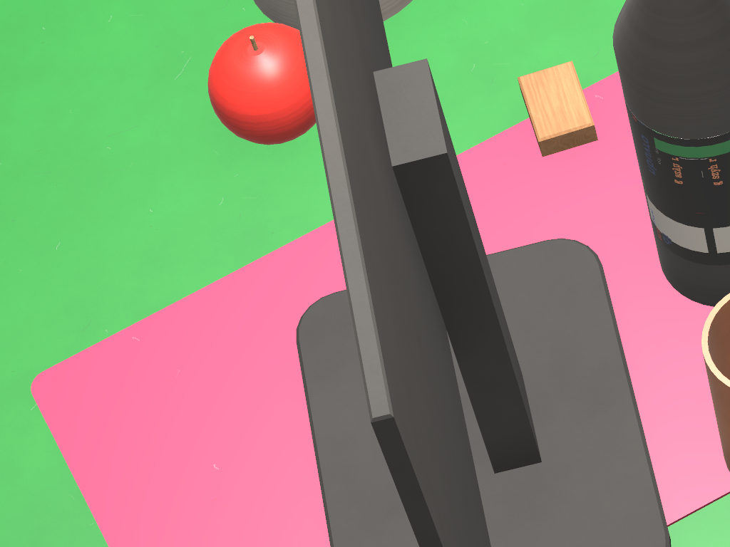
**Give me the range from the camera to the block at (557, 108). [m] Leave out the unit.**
1.60

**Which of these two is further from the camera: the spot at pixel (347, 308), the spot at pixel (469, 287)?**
spot at pixel (347, 308)

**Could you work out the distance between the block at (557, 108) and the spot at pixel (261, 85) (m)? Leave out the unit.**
0.16

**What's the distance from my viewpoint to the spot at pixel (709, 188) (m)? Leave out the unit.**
1.44

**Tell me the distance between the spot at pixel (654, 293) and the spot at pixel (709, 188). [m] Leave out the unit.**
0.12

